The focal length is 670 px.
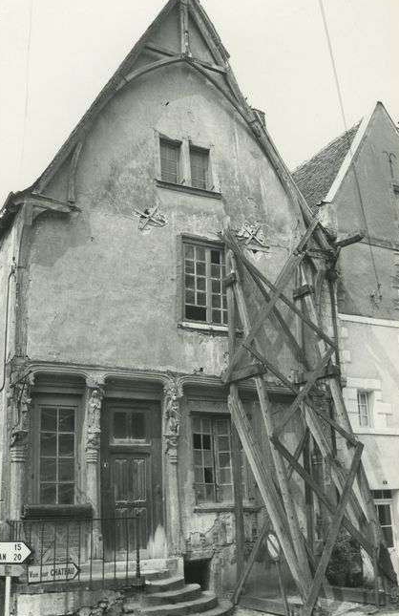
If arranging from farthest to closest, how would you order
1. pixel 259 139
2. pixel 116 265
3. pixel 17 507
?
pixel 259 139 → pixel 116 265 → pixel 17 507

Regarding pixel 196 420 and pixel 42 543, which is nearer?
pixel 42 543

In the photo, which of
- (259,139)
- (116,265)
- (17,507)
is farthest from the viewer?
(259,139)

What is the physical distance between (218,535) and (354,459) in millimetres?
2778

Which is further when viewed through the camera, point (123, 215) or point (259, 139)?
point (259, 139)

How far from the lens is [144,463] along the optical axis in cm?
1175

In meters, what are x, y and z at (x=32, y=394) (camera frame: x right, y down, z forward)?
(-2.72, 1.42, 10.89)

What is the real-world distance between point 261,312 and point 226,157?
156 inches

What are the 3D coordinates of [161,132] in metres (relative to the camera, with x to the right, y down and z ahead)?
(-0.76, -3.55, 13.52)

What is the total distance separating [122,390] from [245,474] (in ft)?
9.70

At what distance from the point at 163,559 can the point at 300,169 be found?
12386 mm

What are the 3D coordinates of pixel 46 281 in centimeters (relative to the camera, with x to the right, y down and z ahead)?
(-260, -45, 1132)

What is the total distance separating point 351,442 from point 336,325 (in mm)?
3255

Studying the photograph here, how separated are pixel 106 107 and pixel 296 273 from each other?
518cm

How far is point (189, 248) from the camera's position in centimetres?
1314

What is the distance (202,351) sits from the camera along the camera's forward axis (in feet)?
41.3

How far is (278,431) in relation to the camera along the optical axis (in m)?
10.9

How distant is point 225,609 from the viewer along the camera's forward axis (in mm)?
10479

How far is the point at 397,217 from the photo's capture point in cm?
1648

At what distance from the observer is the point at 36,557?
33.6ft

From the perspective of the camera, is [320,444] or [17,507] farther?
[320,444]

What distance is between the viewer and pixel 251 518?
12.4 m

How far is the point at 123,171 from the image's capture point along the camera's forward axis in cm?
1270
